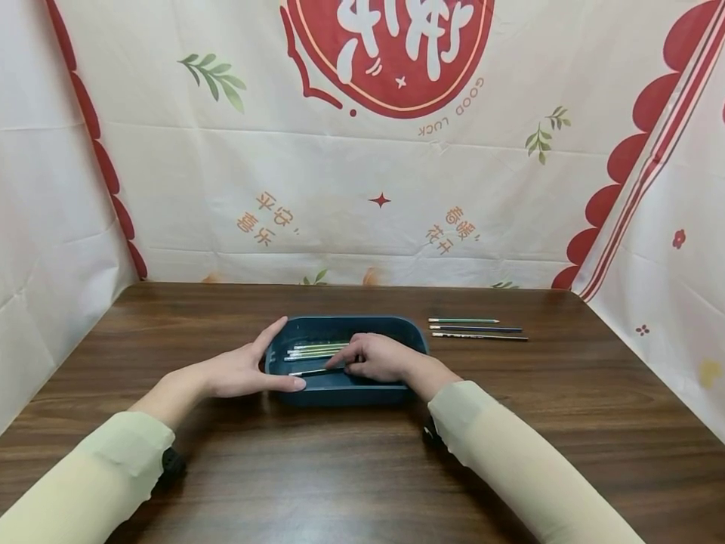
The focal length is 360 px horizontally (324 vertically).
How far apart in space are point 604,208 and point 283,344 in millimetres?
720

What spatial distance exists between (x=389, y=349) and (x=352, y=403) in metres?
0.107

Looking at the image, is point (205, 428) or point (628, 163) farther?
point (628, 163)

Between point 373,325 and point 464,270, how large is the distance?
0.319 metres

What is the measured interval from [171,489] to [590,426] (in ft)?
1.894

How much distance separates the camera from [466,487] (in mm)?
441

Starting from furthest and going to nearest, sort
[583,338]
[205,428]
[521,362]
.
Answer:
[583,338], [521,362], [205,428]

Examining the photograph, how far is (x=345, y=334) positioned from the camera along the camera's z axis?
0.629m

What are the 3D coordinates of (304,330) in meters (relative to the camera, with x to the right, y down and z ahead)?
(-0.101, 0.113, 0.626)

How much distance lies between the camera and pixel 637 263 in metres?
0.697

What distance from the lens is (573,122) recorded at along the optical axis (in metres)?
0.648

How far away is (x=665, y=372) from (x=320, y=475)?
24.75 inches

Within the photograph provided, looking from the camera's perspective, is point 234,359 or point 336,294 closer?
point 234,359

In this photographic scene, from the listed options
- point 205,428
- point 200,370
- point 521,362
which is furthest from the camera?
point 521,362

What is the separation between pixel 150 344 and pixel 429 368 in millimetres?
470

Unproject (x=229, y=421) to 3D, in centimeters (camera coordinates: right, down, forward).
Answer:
(-18.5, 23.2, 50.9)

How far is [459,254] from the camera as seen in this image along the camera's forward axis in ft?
2.605

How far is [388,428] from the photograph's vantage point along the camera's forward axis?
507mm

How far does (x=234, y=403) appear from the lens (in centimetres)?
54.1

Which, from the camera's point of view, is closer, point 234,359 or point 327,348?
point 234,359

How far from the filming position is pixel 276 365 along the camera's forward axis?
1.925 ft

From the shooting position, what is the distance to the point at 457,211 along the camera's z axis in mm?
739

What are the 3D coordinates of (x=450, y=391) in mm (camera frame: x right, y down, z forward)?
(106, 159, 425)
